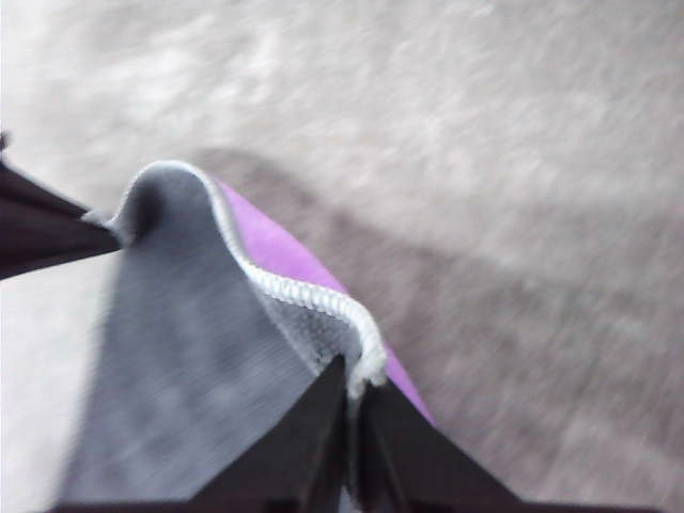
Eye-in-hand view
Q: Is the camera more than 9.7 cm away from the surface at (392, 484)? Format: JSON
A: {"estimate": false}
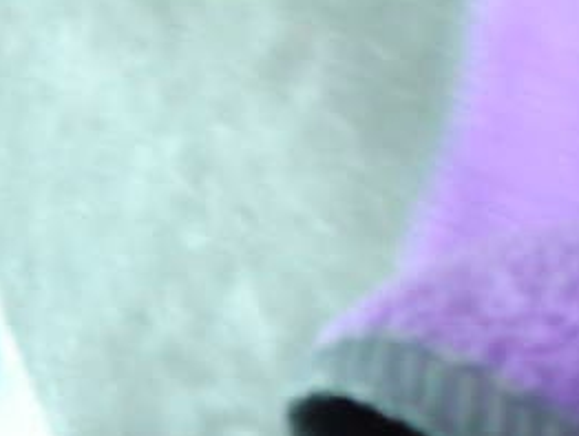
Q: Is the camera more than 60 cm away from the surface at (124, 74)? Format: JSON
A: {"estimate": false}
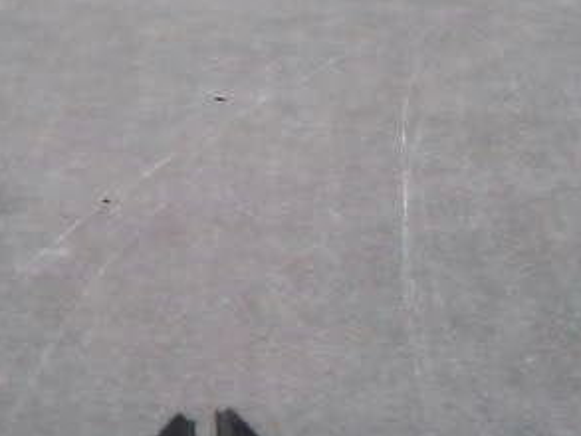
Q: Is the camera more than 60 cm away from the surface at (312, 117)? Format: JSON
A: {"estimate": false}
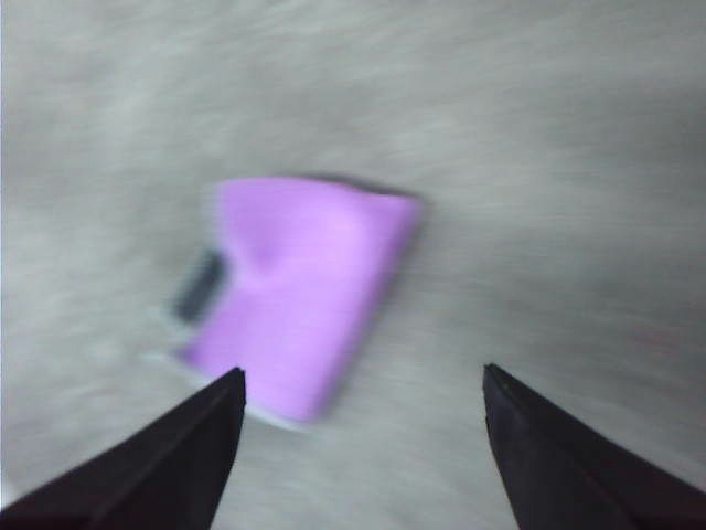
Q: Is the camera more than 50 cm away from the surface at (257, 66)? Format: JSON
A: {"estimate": false}
